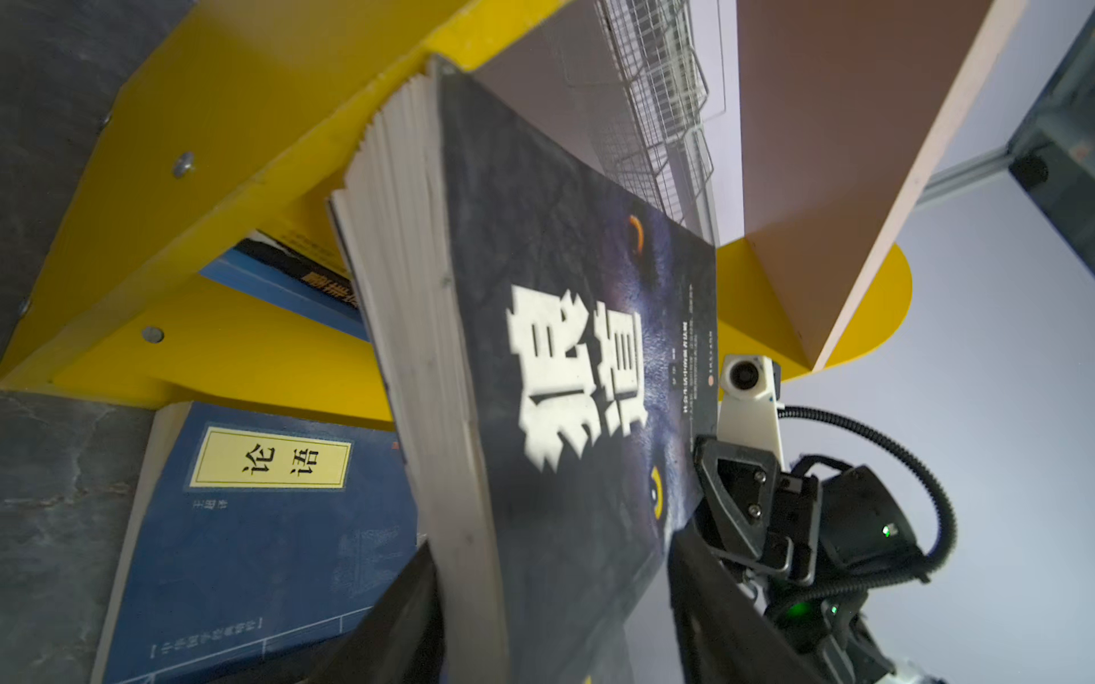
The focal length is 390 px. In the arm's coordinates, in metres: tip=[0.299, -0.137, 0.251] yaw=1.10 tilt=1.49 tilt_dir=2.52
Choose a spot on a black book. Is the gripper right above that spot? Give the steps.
Black book: at (538, 290)
Going straight down, the gripper lands at: (552, 554)
Error right in the image ≈ -0.045 m
Error up in the image ≈ 0.035 m
Image right, in the arm's axes = (cos(yaw), sin(yaw)) = (cos(1.10), sin(1.10)) = (0.454, 0.891)
Image up, in the arm's axes = (-sin(yaw), cos(yaw)) = (-0.891, 0.454)
Move = error right × image right + error up × image up = -0.045 × (0.454, 0.891) + 0.035 × (-0.891, 0.454) = (-0.052, -0.024) m
Goal = tip + move = (0.299, -0.137) + (-0.052, -0.024) = (0.247, -0.161) m
Length of the move = √((-0.052)² + (-0.024)²) = 0.057 m
Lined up (within 0.02 m)? 0.057 ≥ 0.02, so no
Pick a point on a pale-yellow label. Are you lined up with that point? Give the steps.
Pale-yellow label: at (248, 459)
Going straight down, the gripper lands at: (552, 554)
Error right in the image ≈ -0.002 m
Error up in the image ≈ 0.100 m
Image right, in the arm's axes = (cos(yaw), sin(yaw)) = (cos(1.10), sin(1.10)) = (0.454, 0.891)
Image up, in the arm's axes = (-sin(yaw), cos(yaw)) = (-0.891, 0.454)
Move = error right × image right + error up × image up = -0.002 × (0.454, 0.891) + 0.100 × (-0.891, 0.454) = (-0.090, 0.044) m
Goal = tip + move = (0.299, -0.137) + (-0.090, 0.044) = (0.209, -0.093) m
Length of the move = √((-0.090)² + 0.044²) = 0.100 m
Lined up (within 0.02 m)? 0.100 ≥ 0.02, so no
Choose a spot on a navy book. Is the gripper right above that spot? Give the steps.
Navy book: at (271, 530)
Going straight down, the gripper lands at: (552, 554)
Error right in the image ≈ 0.035 m, after correcting for the viewing angle (in raw pixels, the point is left of the landing spot)
Error up in the image ≈ 0.079 m
Image right, in the arm's axes = (cos(yaw), sin(yaw)) = (cos(1.10), sin(1.10)) = (0.454, 0.891)
Image up, in the arm's axes = (-sin(yaw), cos(yaw)) = (-0.891, 0.454)
Move = error right × image right + error up × image up = 0.035 × (0.454, 0.891) + 0.079 × (-0.891, 0.454) = (-0.054, 0.067) m
Goal = tip + move = (0.299, -0.137) + (-0.054, 0.067) = (0.245, -0.070) m
Length of the move = √((-0.054)² + 0.067²) = 0.086 m
Lined up (within 0.02 m)? 0.086 ≥ 0.02, so no
